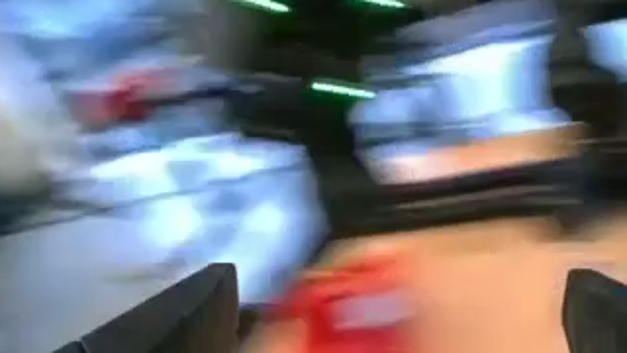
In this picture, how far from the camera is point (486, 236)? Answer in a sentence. The camera is 66.3cm from point (486, 236).
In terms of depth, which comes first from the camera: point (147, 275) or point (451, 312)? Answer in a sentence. The nearer one is point (451, 312).
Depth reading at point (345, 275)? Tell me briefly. About 63.4cm.
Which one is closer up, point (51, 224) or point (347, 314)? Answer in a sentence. Pretty sure it's point (347, 314).
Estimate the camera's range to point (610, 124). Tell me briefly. Looks like 56.7cm.
